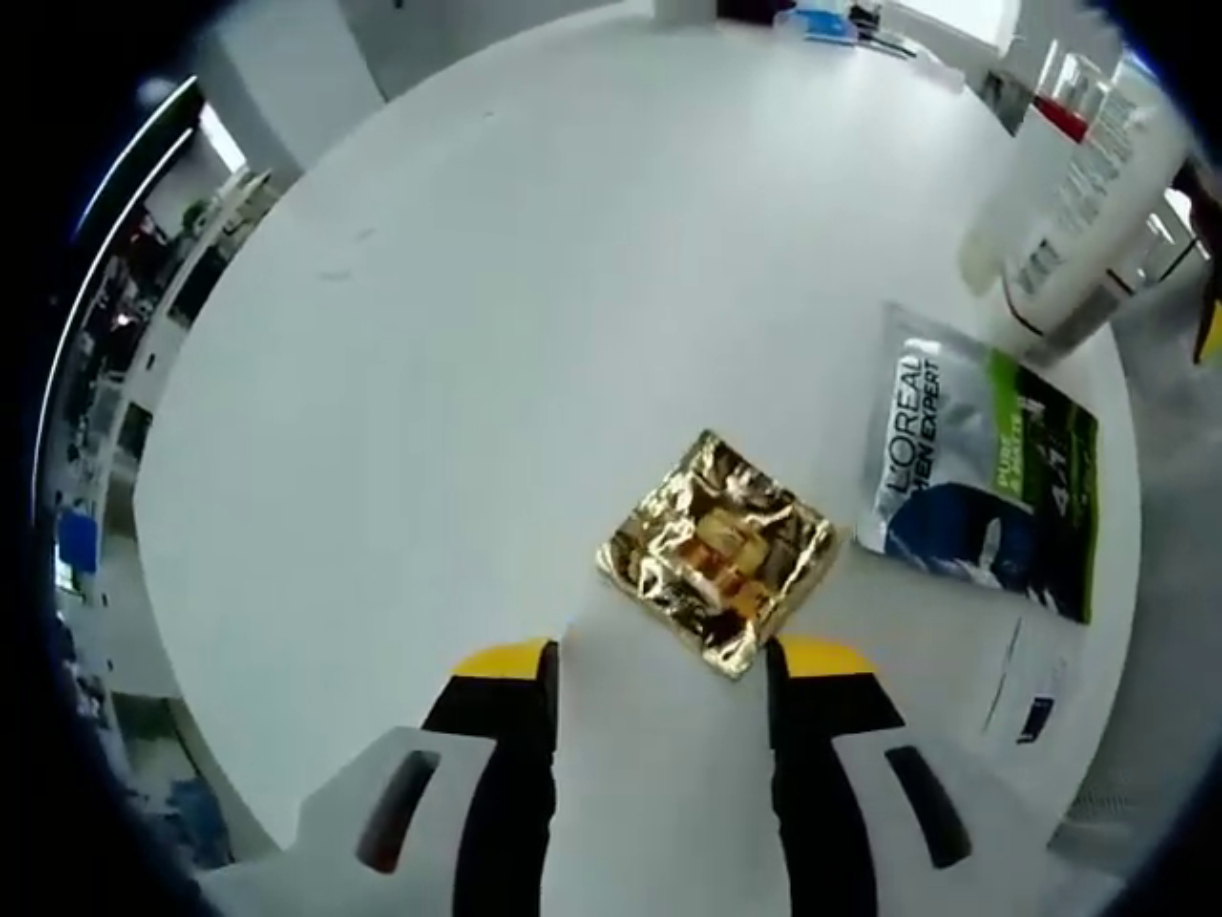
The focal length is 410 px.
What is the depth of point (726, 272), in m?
0.168
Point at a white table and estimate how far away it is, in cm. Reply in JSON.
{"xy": [440, 327], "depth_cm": 17.6}
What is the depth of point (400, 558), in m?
0.143
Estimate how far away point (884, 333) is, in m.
0.152
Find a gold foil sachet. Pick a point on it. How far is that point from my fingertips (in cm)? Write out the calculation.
Where the fingertips would meet: at (643, 627), depth ≈ 12.4 cm
Gold foil sachet: at (720, 575), depth ≈ 13.0 cm
Ahead = object depth − fingertip depth = 13.0 − 12.4 = 0.6 cm
Right of the fingertips ≈ 2.6 cm
Down from the fingertips ≈ -1.6 cm
Straight-line distance = √(ahead² + right² + down²) = √(0.6² + 2.6² + (-1.6)²) = 3.1 cm
